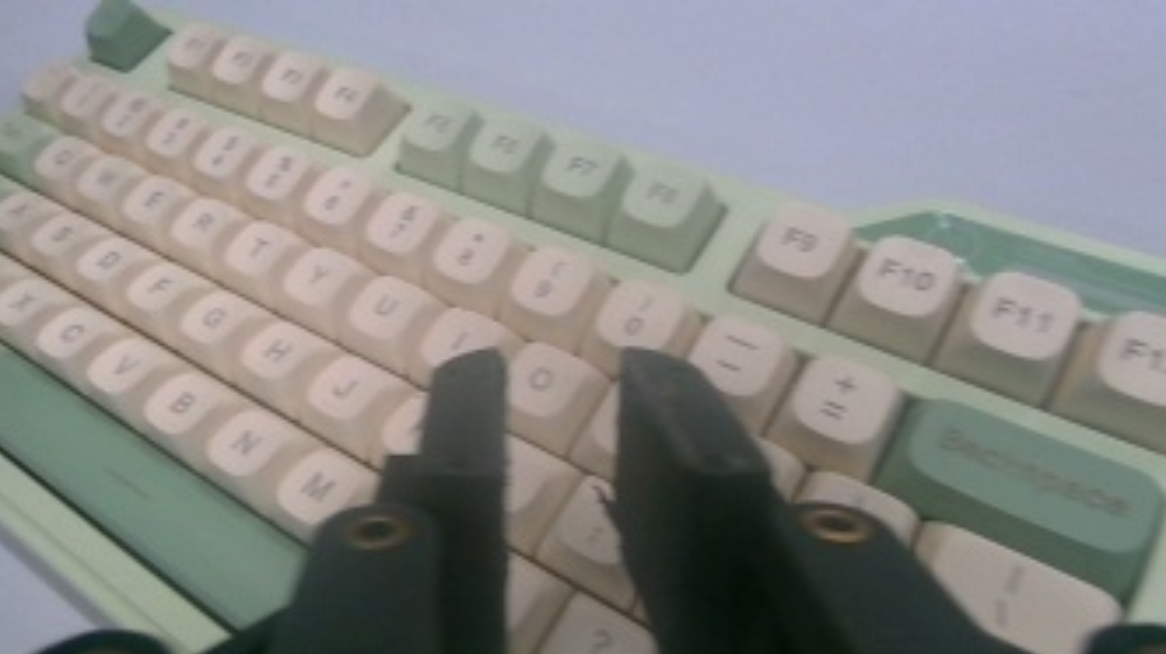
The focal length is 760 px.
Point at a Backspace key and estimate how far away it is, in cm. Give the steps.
Pixel: (1017, 477)
Opposite edges: (1002, 539), (1045, 439)
Size in pixels = √((1045 - 1002)² + (539 - 439)²) = 109 px
True size ≈ 1.7 cm
Depth = focal length × true size / size in pixels = 760 × 1.7 / 109 = 11.9 cm
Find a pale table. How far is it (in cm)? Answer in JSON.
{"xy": [887, 89], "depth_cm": 21.5}
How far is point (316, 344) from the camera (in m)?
0.154
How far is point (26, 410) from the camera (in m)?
0.159
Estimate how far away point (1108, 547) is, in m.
0.107
